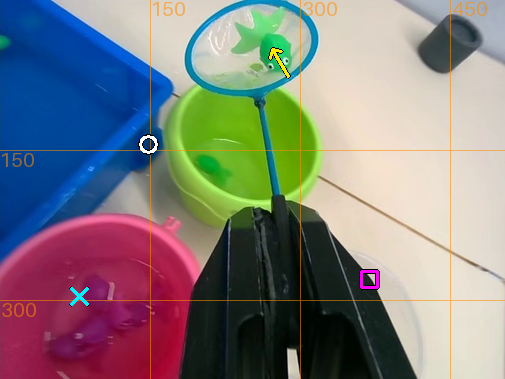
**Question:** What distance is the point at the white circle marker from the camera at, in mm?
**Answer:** 240mm.

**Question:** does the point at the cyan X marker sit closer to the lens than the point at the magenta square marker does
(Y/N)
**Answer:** N.

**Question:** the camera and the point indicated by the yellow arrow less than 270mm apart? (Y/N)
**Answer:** Y.

